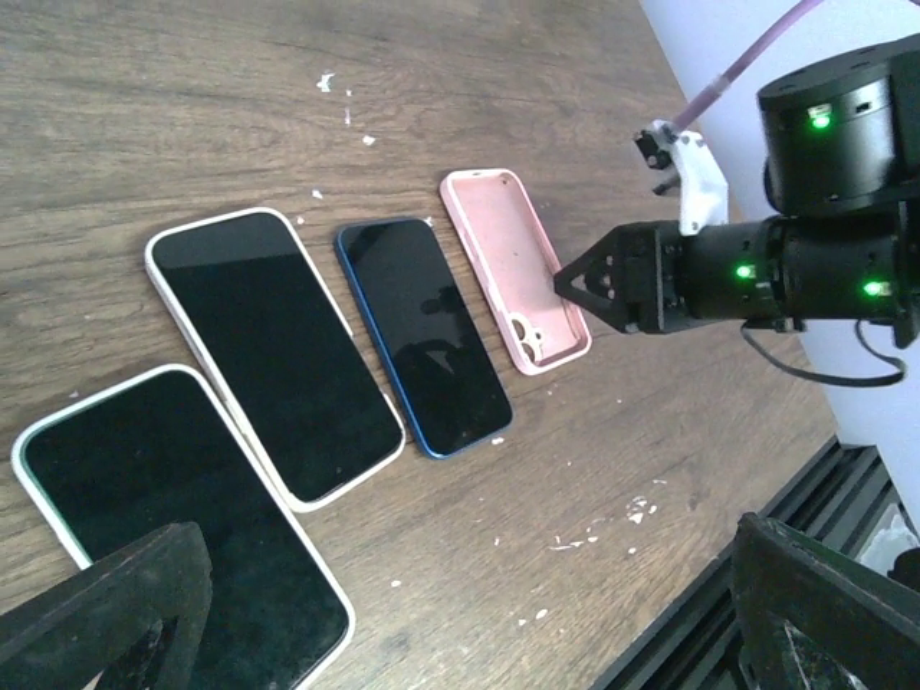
Operator: Looking at the image, does the white-rimmed phone at 240,286 sit to the right of the end effector? Answer in JSON.
Robot: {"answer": false}
Operator: how much do we shift the wrist sideways to center the fingers on the pink phone case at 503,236
In cm, please. Answer in JSON. Positive means right.
Robot: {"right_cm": 2.7}
Operator: gap between jaw tips and the blue phone at 442,373, in cm? Answer in JSON.
Robot: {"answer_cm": 24.2}
Operator: how far in front of the tool tip is the pink phone case, along the approach
In cm, please. Answer in JSON.
Robot: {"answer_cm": 34.0}
Operator: Would the hand remain short of the white-rimmed phone at 240,286 following a 40 centimetres forward move along its axis? Answer in JSON.
Robot: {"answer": false}
